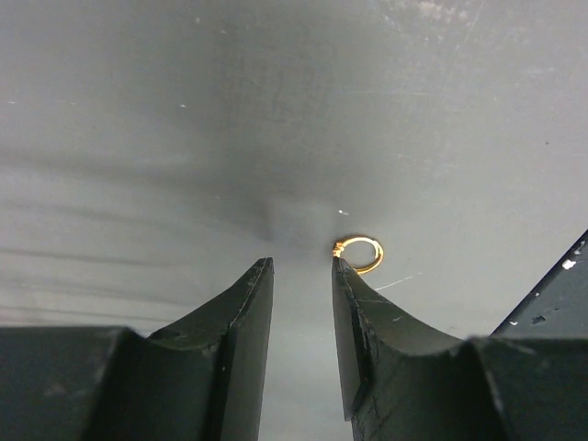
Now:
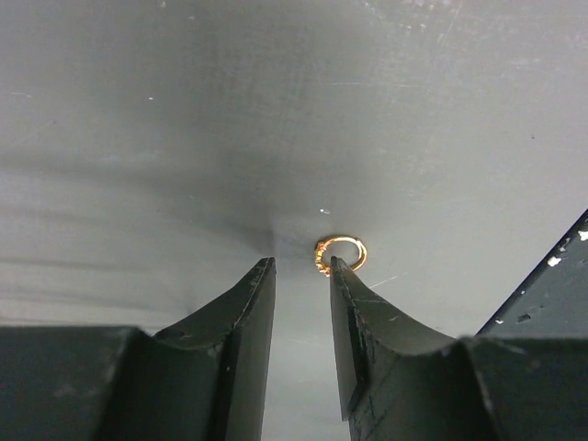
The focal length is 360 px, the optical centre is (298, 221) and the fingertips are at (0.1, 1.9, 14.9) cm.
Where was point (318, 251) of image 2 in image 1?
[336, 250]
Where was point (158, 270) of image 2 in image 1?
[183, 265]
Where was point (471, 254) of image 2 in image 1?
[486, 256]
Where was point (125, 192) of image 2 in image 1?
[155, 192]
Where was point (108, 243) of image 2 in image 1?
[138, 240]
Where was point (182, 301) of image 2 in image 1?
[204, 295]
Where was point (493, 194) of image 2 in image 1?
[508, 198]
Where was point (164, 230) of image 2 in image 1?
[190, 227]
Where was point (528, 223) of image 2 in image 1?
[543, 226]
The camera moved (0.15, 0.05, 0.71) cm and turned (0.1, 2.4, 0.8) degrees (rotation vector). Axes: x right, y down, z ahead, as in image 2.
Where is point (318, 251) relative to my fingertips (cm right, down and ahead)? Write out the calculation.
Same point in image 1: (336, 250)
Lens distortion: small
Without the rotation = (336, 250) rotated by (-0.1, -2.4, -0.8) degrees = (321, 250)
Shift in x = 321 - 318 = 3 px, too small to triangulate
Estimated depth: about 15.3 cm
Right of the camera = (x - centre x) * depth / focal length = (318 - 298) * 15.3 / 360 = 0.8 cm
Down from the camera = (y - centre y) * depth / focal length = (251 - 221) * 15.3 / 360 = 1.3 cm
From the fingertips = (right, down, depth) - fingertips = (0.8, 1.3, 15.3) - (0.1, 1.9, 14.9) = (0.7, -0.6, 0.4) cm
Between the fingers? maybe
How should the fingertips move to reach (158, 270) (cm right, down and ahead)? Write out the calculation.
Same point in image 1: (183, 265)
Lens distortion: small
Without the rotation = (183, 265) rotated by (-0.1, -2.4, -0.8) degrees = (167, 268)
Shift in x = 167 - 158 = 9 px, too small to triangulate
Estimated depth: about 16.3 cm
Right of the camera = (x - centre x) * depth / focal length = (158 - 298) * 16.3 / 360 = -6.3 cm
Down from the camera = (y - centre y) * depth / focal length = (270 - 221) * 16.3 / 360 = 2.2 cm
From the fingertips = (right, down, depth) - fingertips = (-6.3, 2.2, 16.3) - (0.1, 1.9, 14.9) = (-6.4, 0.3, 1.4) cm
Between the fingers? no
